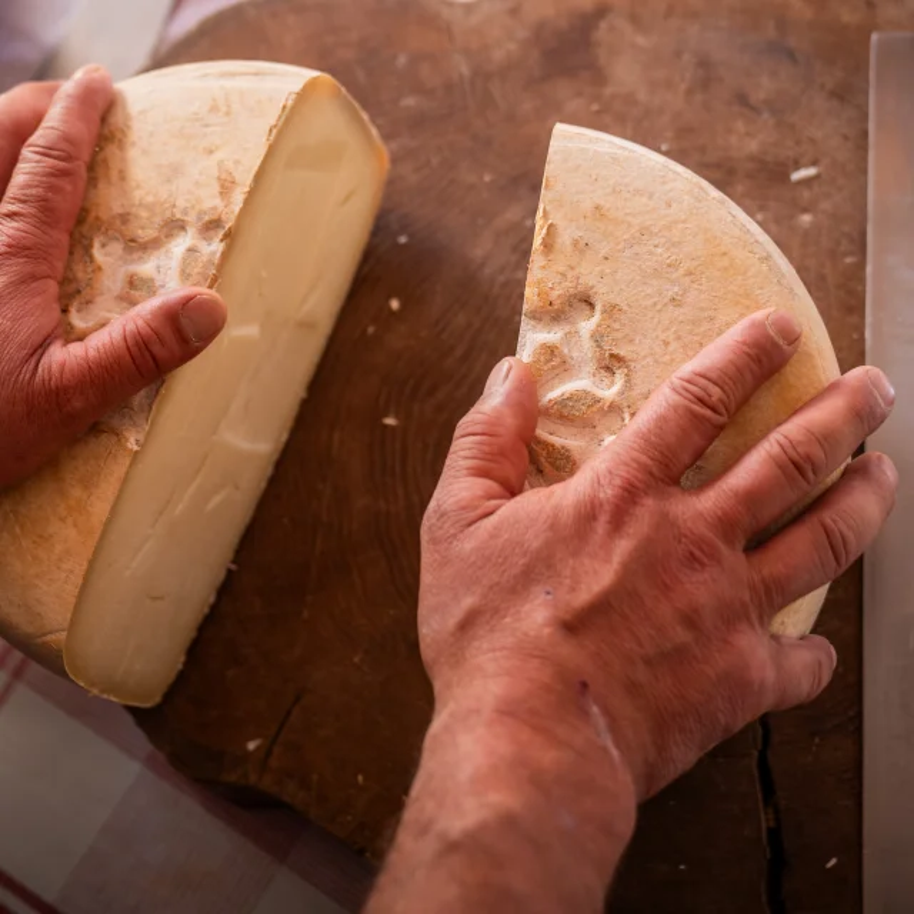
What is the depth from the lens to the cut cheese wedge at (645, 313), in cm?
48.1
